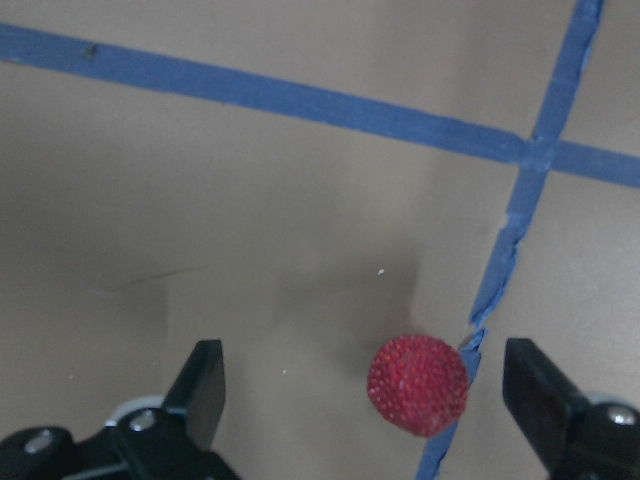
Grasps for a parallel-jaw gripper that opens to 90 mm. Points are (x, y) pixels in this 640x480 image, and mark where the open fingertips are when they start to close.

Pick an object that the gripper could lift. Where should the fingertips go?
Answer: [[309, 353], [503, 394]]

